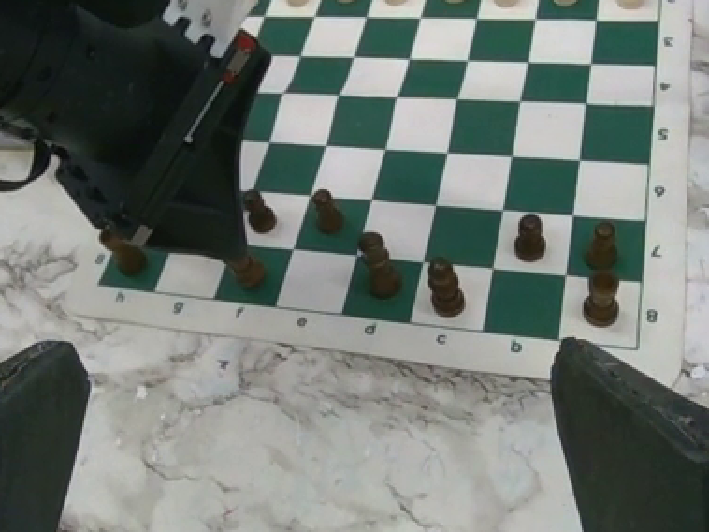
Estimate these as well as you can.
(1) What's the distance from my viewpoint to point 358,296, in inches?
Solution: 17.1 inches.
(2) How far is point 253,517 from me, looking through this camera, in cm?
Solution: 38.4 centimetres.
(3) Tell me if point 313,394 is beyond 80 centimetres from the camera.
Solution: No.
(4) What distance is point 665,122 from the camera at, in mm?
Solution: 452 millimetres.
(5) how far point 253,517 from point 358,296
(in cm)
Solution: 12.4 centimetres.
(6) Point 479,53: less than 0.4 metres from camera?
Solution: No.
